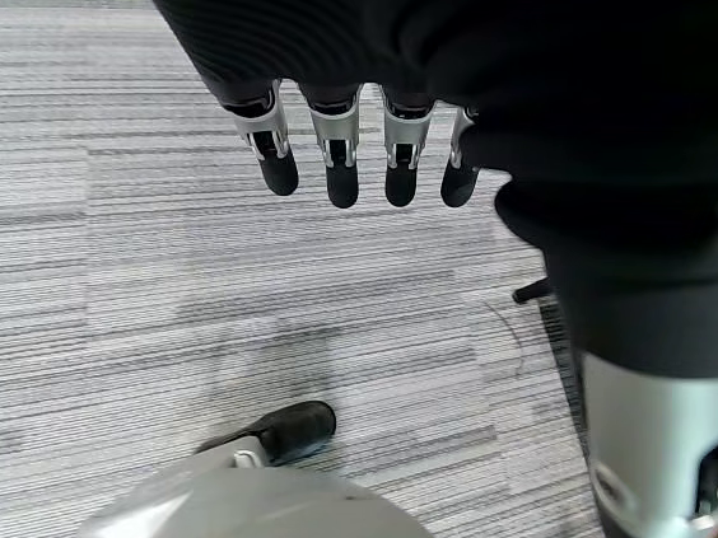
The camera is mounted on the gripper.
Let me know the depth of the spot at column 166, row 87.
I'd say 62.2 cm.
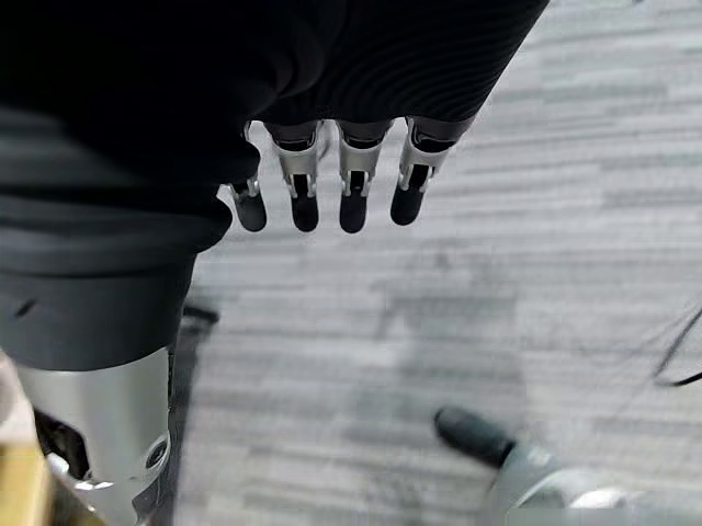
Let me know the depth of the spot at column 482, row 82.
I'd say 8.2 cm.
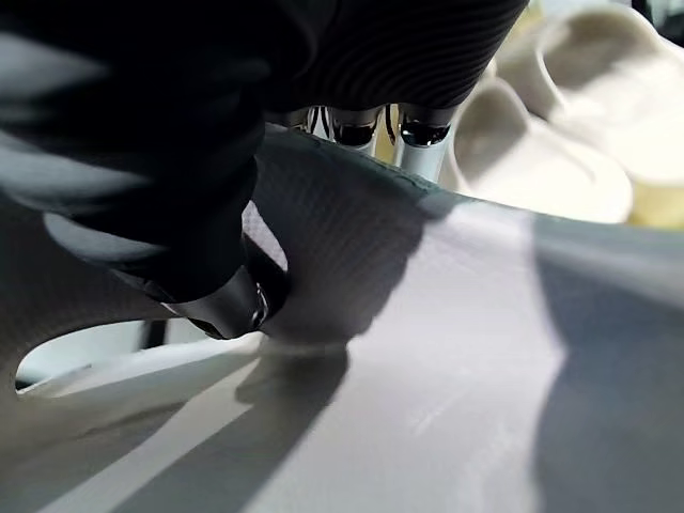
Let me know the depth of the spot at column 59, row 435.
I'd say 10.2 cm.
